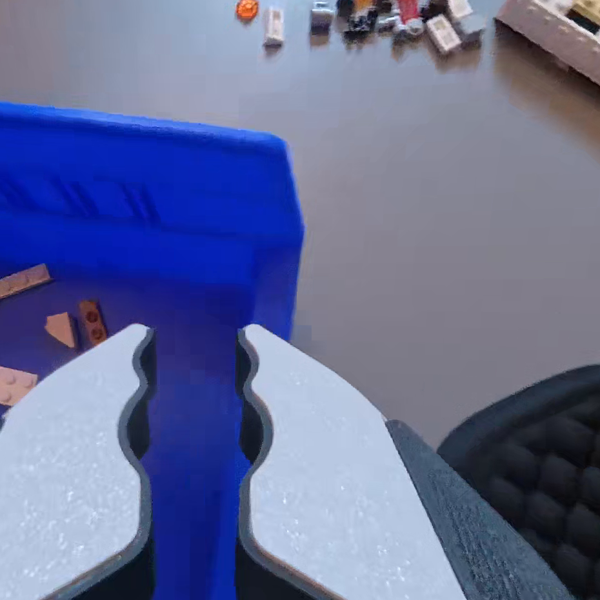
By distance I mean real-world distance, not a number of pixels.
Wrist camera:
### Please determine how far apart point (291, 58) and point (115, 297) are.
14.1 cm

### I wonder if point (23, 548) is further away from the camera than point (340, 308).
nope

### Estimate the distance from the camera to point (115, 297).
22.8 cm from the camera.

### Quick one: depth of point (230, 88)?
It's 26.1 cm away.

### what is distance between point (340, 308) and point (23, 548)
They're about 19.3 cm apart.

### Is point (519, 348) at less than 10 cm from the camera?
nope

### Estimate, in the real 3D scene, the distance from point (230, 88) to point (519, 348).
Somewhere around 17.8 cm.

### Relative to the camera, is point (291, 58) nearer than point (33, 534)?
nope

